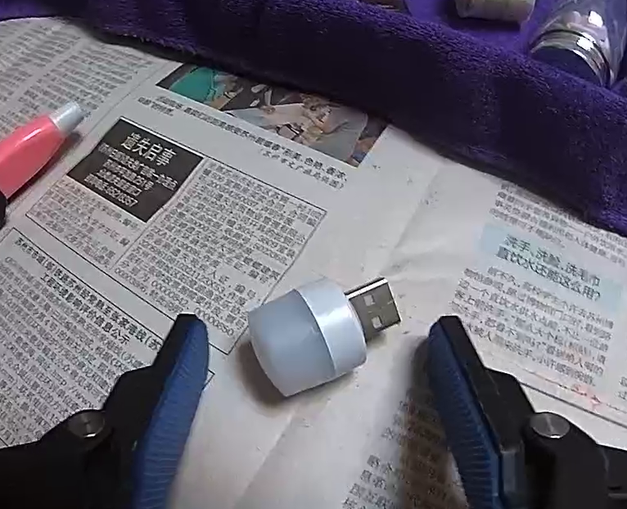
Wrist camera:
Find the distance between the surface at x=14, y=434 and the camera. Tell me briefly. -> The depth is 113 mm.
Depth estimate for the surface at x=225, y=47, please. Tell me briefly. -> About 179 mm.
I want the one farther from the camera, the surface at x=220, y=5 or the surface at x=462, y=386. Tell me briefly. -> Farther: the surface at x=220, y=5
